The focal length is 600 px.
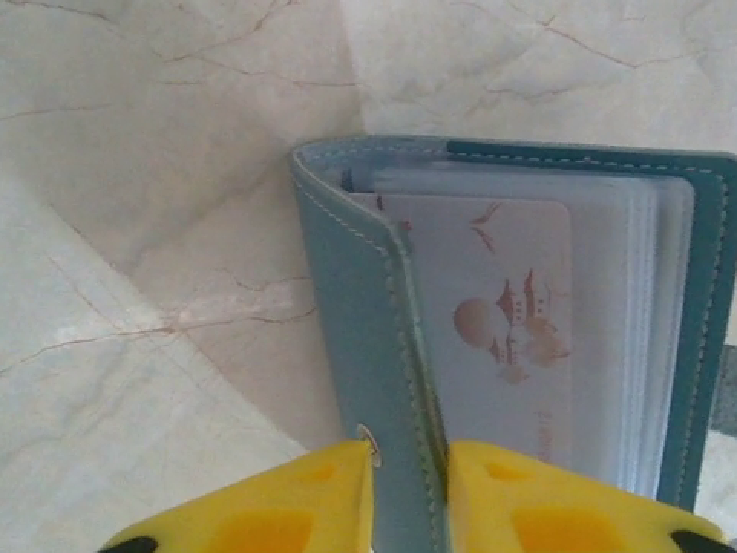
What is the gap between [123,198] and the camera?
127 millimetres

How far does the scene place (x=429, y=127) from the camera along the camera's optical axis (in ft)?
0.465

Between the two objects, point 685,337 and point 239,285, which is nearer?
point 685,337

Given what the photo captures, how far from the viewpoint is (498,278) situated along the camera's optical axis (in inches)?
4.50

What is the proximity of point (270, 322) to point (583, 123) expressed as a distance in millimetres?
96

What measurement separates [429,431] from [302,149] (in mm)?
70

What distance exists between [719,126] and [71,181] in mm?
172

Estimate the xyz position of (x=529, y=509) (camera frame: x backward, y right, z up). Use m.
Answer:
(-0.070, 0.019, -0.027)

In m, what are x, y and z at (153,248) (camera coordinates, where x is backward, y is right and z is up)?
(-0.134, -0.047, 0.006)

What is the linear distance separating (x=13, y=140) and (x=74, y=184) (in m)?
0.013

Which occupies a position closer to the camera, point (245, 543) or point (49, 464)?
point (245, 543)

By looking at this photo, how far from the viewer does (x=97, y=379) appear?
142 millimetres

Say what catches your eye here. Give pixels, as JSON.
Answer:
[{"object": "card holder", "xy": [383, 319]}]

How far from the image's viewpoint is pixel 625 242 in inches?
4.10

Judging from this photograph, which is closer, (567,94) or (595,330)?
(595,330)

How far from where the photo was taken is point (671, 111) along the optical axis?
16.1 centimetres

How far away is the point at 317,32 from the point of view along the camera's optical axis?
0.412 feet

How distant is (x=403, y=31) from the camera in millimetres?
131
